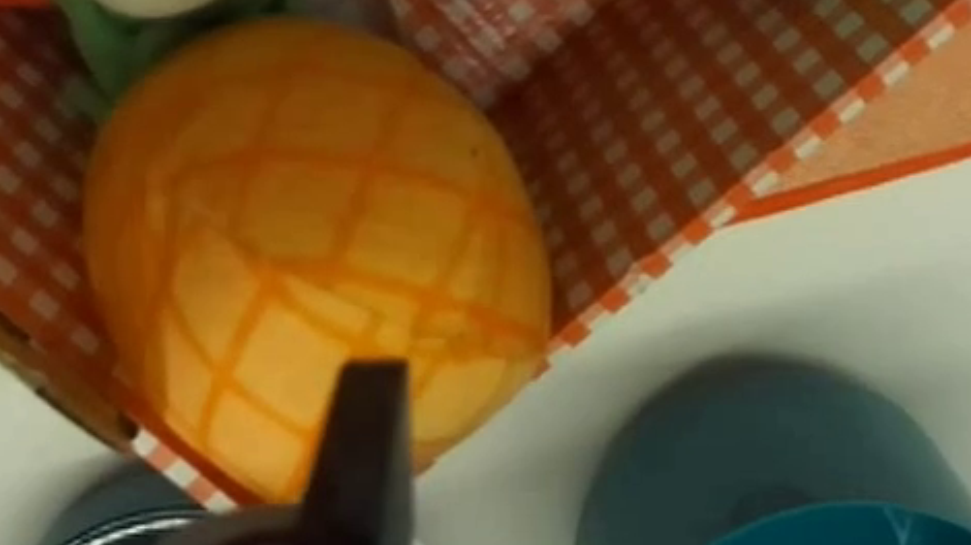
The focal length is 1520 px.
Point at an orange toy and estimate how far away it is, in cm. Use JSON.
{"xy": [310, 215], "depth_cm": 25.2}
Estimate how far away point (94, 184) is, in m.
0.29
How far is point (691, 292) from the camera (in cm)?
40.8
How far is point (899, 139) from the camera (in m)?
0.39
